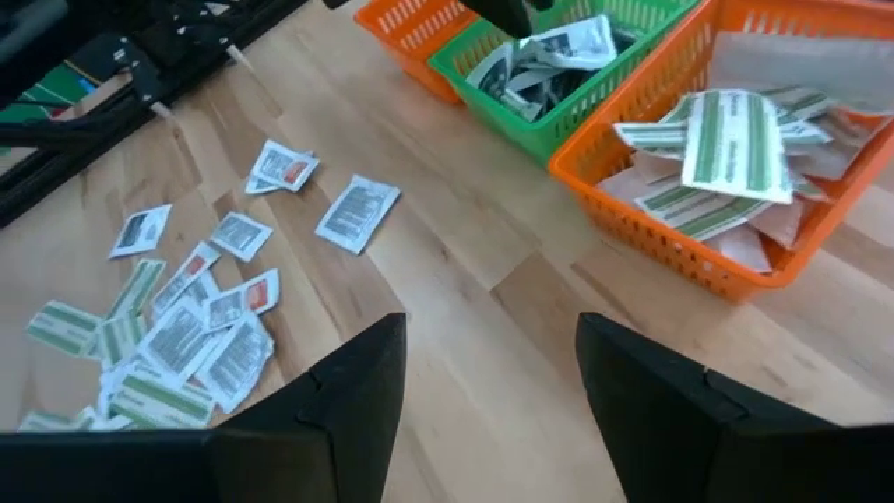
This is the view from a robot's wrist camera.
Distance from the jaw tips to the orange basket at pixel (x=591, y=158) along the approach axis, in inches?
5.7 inches
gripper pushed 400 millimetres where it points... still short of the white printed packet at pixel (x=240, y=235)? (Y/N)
N
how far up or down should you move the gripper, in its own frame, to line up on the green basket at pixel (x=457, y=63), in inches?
2.6 inches up
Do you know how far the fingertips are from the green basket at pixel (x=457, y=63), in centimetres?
25.0 centimetres
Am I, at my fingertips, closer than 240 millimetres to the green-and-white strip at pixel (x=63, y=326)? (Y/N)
N
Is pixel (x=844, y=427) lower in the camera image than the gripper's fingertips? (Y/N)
Y
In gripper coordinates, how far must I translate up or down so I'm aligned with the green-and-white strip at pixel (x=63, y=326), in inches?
5.5 inches down
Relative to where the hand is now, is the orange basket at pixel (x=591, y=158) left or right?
Right
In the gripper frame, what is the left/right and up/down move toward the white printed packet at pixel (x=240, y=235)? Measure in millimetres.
182 millimetres to the left, 60 millimetres down
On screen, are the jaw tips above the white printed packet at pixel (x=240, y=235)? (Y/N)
N
